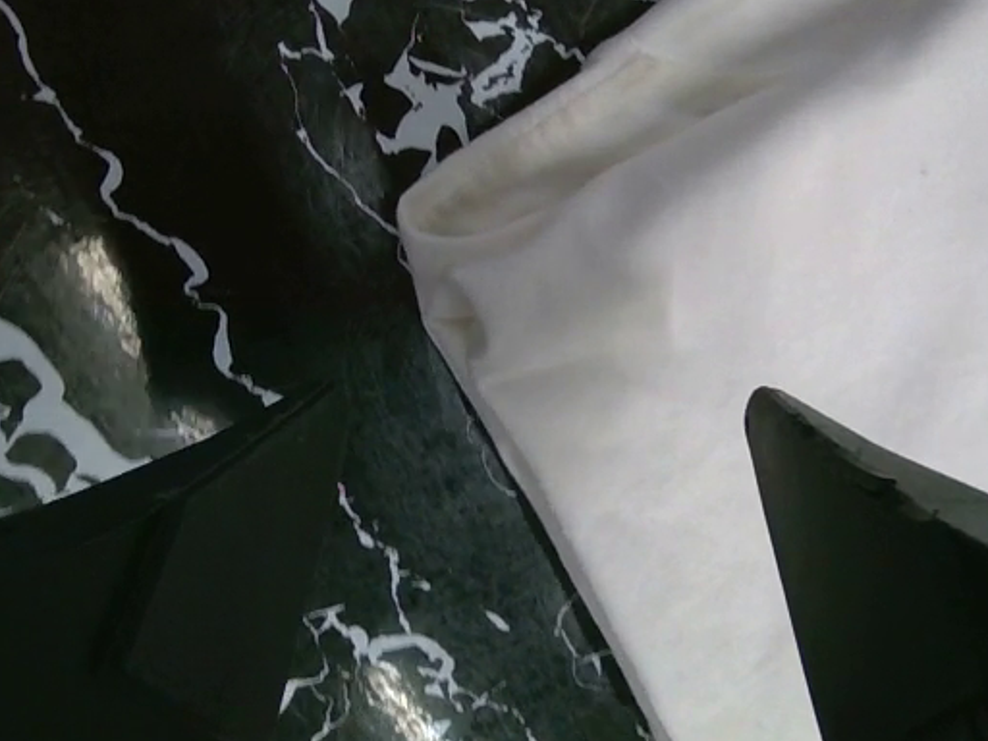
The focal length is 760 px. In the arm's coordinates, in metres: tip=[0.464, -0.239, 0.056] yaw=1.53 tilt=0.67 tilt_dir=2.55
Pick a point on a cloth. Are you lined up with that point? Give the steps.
Cloth: at (869, 188)
Where the gripper would land if it went straight down: (529, 390)
Offset right in the image ≈ 0.082 m
Offset up in the image ≈ 0.039 m
Image right, in the arm's axes = (cos(yaw), sin(yaw)) = (cos(1.53), sin(1.53)) = (0.041, 0.999)
Image up, in the arm's axes = (-sin(yaw), cos(yaw)) = (-0.999, 0.041)
Move = offset right × image right + offset up × image up = 0.082 × (0.041, 0.999) + 0.039 × (-0.999, 0.041) = (-0.036, 0.084) m
Goal = tip + move = (0.464, -0.239) + (-0.036, 0.084) = (0.428, -0.155) m
Distance to move = √((-0.036)² + 0.084²) = 0.091 m
Lined up (within 0.02 m)? 0.091 ≥ 0.02, so no
